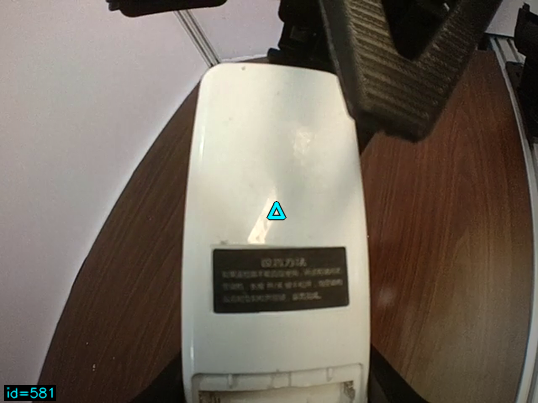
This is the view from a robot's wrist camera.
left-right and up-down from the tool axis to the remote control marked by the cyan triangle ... 0.001 metres left; 0.055 metres up.
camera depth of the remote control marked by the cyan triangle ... 0.076 metres.
